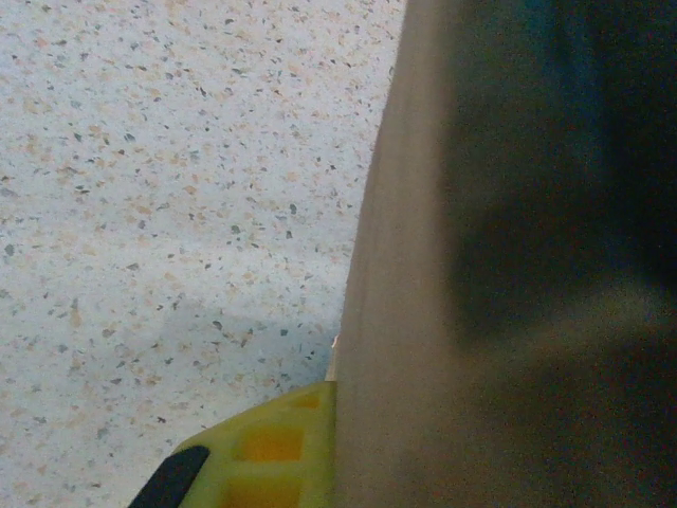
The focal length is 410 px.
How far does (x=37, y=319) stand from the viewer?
0.424ft

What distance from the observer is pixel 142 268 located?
146 mm

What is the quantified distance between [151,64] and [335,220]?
0.324 ft

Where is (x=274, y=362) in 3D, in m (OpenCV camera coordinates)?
(-0.025, 0.042, 0.158)

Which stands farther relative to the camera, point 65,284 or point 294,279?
point 294,279

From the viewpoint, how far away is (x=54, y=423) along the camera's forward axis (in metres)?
0.125

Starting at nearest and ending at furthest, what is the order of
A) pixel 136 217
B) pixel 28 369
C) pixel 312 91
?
pixel 28 369, pixel 136 217, pixel 312 91

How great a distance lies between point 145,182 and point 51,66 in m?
0.053

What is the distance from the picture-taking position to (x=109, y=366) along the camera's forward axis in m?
0.135

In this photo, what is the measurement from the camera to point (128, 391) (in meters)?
0.135

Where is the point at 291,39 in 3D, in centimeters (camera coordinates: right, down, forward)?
(-2.3, -10.3, 19.8)

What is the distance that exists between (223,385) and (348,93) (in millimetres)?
147

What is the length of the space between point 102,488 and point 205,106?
14.2 centimetres

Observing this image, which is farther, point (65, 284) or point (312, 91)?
point (312, 91)

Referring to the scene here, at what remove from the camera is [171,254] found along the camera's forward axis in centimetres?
15.1

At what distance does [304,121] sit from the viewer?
7.46 inches

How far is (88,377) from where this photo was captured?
0.131m

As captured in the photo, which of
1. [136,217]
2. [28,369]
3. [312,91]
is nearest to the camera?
[28,369]

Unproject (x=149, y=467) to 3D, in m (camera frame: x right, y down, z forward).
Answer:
(-0.061, 0.070, 0.133)

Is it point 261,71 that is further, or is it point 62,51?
point 261,71

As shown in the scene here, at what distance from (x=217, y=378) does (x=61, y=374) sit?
0.048m

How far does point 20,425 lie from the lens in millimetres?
122
